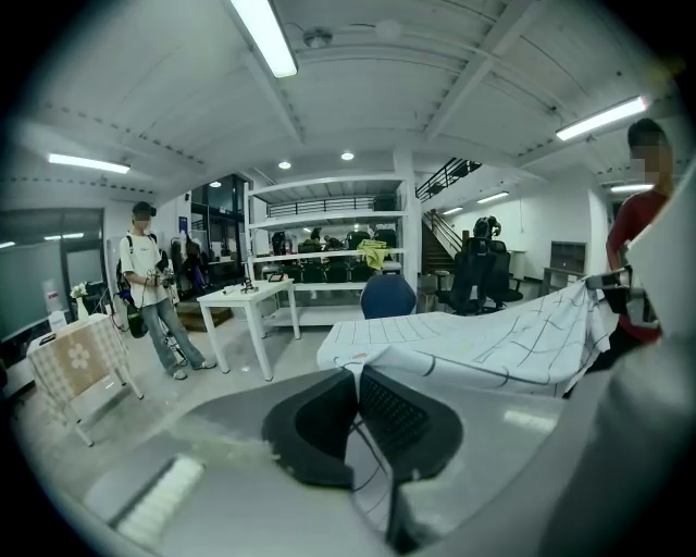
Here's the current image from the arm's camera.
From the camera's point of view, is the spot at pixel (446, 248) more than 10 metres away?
Nope.
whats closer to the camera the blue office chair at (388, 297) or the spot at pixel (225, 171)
The blue office chair at (388, 297).
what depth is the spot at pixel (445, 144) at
Approximately 1.83 metres.
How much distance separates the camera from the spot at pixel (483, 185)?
Approximately 3.01 metres.
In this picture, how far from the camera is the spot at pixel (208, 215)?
Approximately 4.08 metres.
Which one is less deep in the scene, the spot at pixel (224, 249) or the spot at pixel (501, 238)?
The spot at pixel (501, 238).
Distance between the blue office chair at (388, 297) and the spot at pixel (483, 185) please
Approximately 4.26 metres.
